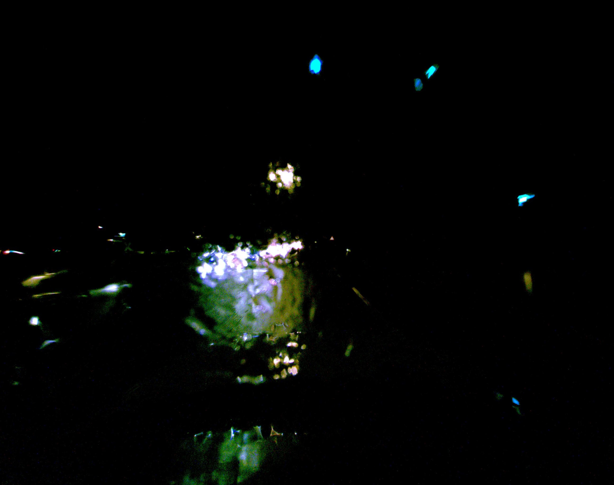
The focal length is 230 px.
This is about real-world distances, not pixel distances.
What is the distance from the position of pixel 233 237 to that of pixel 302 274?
7.91 m

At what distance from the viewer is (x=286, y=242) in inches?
1006

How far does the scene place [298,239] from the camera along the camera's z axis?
25.8m

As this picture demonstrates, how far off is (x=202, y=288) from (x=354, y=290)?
5.64 metres

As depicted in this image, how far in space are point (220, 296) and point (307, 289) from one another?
288 centimetres

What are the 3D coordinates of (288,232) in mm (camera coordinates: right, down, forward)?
(-2534, -945, 25578)

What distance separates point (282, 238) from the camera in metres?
25.5

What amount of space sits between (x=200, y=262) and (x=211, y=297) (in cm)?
1774

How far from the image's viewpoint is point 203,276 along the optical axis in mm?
12046

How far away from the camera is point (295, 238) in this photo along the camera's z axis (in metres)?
25.5

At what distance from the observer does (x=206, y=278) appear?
37.7ft

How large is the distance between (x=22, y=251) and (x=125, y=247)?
3304 cm

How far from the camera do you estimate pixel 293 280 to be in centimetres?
1014

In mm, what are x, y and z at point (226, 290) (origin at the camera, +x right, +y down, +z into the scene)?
(-3030, 1725, 8181)

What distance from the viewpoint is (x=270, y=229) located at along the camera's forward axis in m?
25.3

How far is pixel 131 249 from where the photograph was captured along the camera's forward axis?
16648 mm

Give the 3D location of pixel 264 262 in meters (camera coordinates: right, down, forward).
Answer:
(-3.94, 1.81, 19.50)
